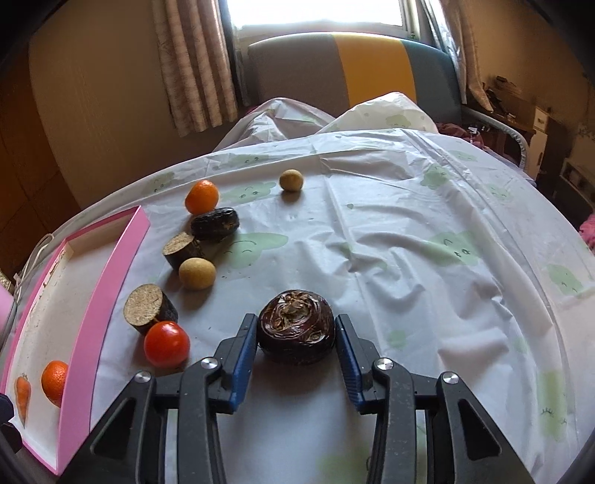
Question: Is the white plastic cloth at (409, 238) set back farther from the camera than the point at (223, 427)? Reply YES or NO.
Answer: YES

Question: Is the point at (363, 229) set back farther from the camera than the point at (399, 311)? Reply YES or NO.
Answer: YES

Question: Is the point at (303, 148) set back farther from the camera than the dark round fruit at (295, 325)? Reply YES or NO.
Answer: YES

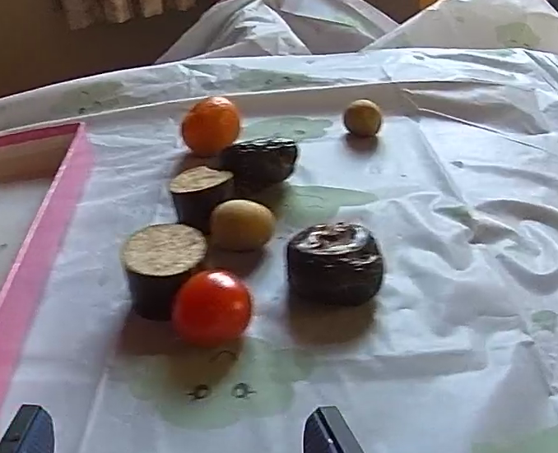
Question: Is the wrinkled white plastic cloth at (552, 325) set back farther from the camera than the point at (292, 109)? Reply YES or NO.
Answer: NO

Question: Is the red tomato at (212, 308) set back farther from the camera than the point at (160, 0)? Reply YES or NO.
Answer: NO

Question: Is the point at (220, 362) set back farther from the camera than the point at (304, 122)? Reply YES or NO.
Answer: NO

